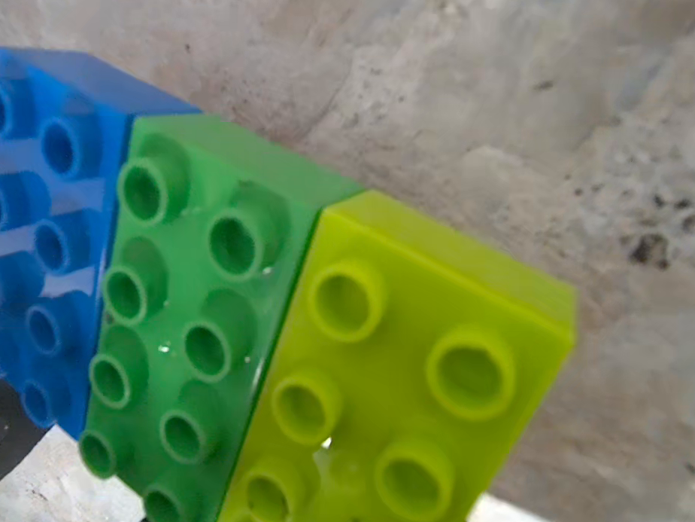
Question: Using depth, how far is the point at (92, 297) from the blue-green-lime lego slab located at (219, 314)?
Answer: approximately 3.3 cm

Question: Can you tell if the blue-green-lime lego slab located at (219, 314) is more than 18 cm away from the camera? (Y/N)
Answer: N

Question: depth of the point at (252, 306)
Answer: approximately 7.6 cm

Question: Please tell me the depth of the point at (453, 495) as seen from the camera.
Answer: approximately 7.0 cm

Question: how about the point at (92, 297), is it farther than 20 cm from the camera
(Y/N)
Answer: N

Question: Report the depth value at the point at (677, 110).
Answer: approximately 8.3 cm

Question: As seen in the photo, which lies farther from the camera: the point at (362, 134) or the point at (160, 252)?
Answer: the point at (362, 134)

Question: What depth does the camera see the point at (386, 92) at?
Answer: approximately 9.9 cm

